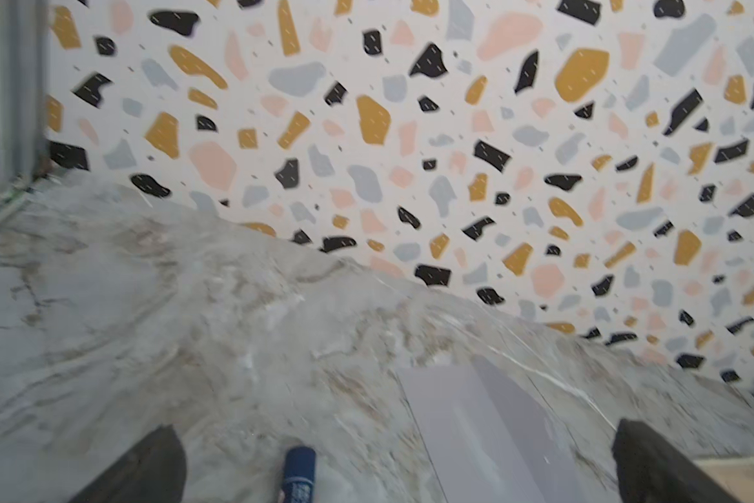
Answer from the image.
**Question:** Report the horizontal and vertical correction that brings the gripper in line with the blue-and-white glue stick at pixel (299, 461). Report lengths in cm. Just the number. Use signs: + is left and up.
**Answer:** [7.7, -23.4]

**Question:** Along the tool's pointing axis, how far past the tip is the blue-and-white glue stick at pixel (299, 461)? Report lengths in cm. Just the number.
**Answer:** 16.2

